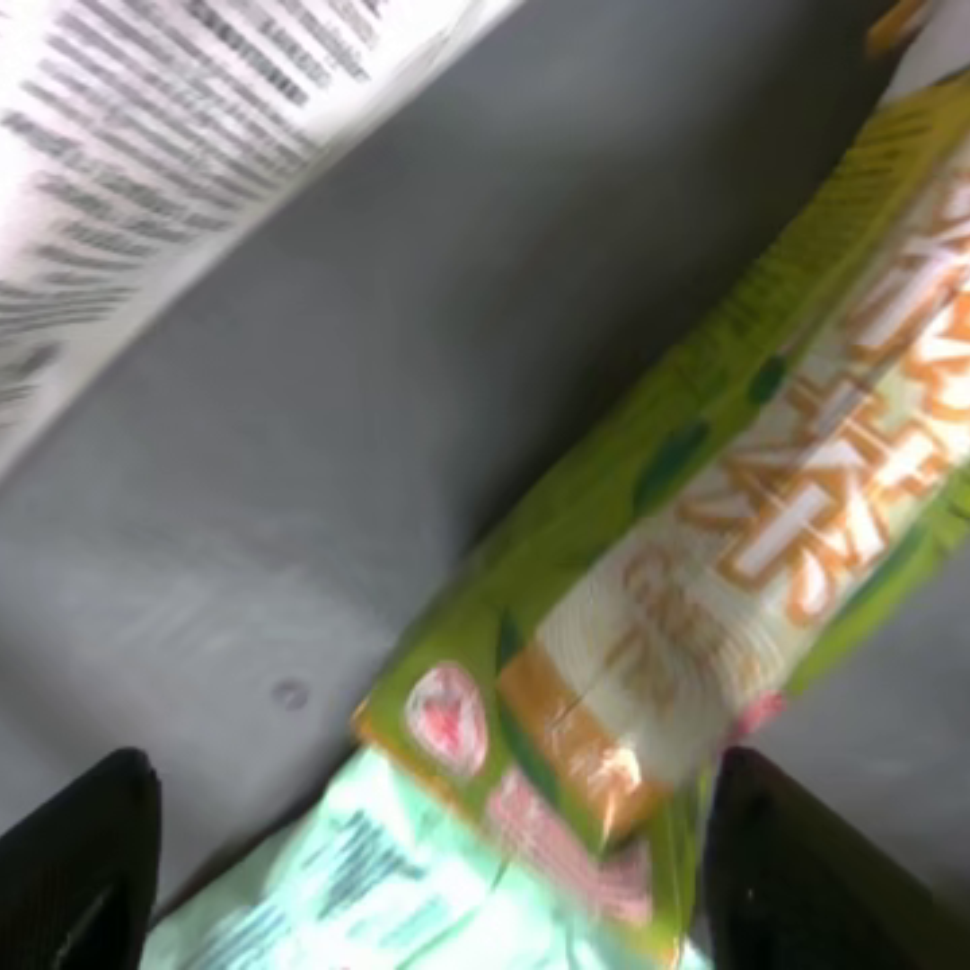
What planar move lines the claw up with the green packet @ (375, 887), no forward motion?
Left 0.007 metres, then down 0.067 metres.
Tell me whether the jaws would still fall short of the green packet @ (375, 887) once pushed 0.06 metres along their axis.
No.
